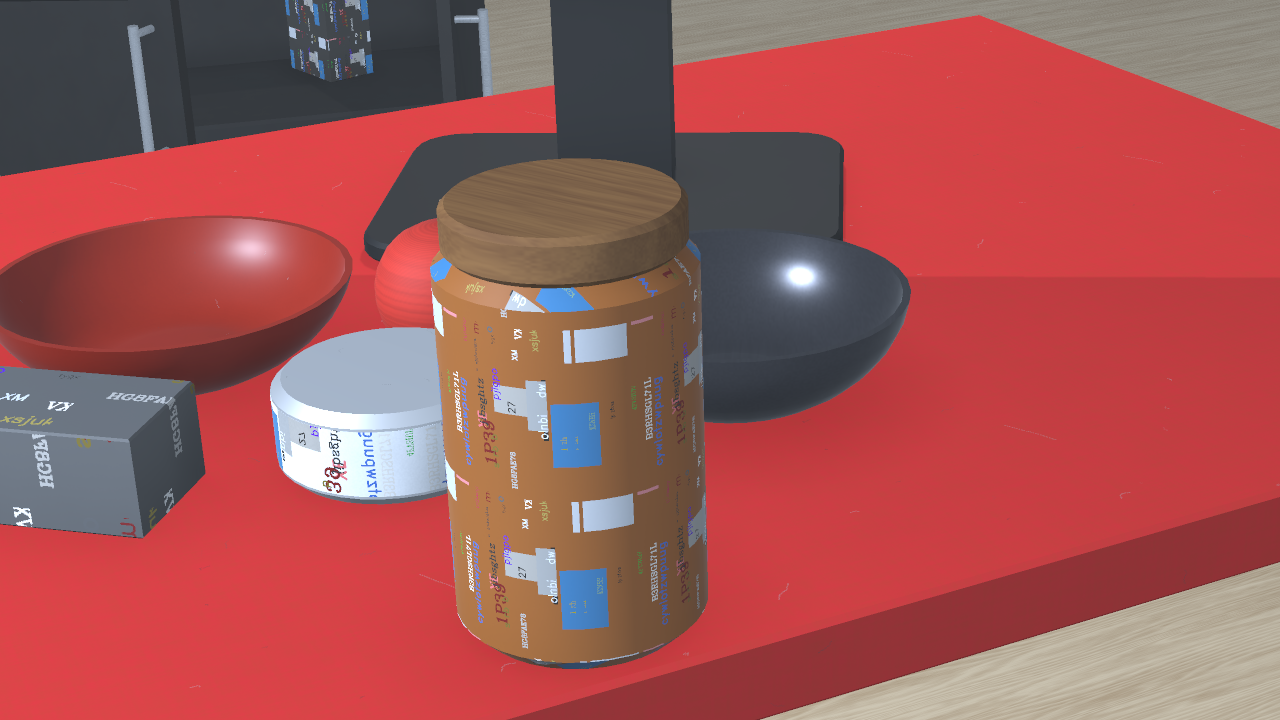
Nearer to camera: the bowl near column 174, row 298, or the jar near column 572, row 409? Answer: The jar.
Which has the lower depth value, the can near column 363, row 417 or the surface at column 1144, row 605? Answer: The can near column 363, row 417.
How far off is the surface at column 477, row 468 from whoever took this picture in cm? Answer: 61.4 cm.
How far is the bowl near column 174, row 298 away from the surface at column 170, row 472 in cm? Answer: 17.8 cm.
From the camera, how far is the surface at column 360, row 281 in cm? Answer: 93.6 cm.
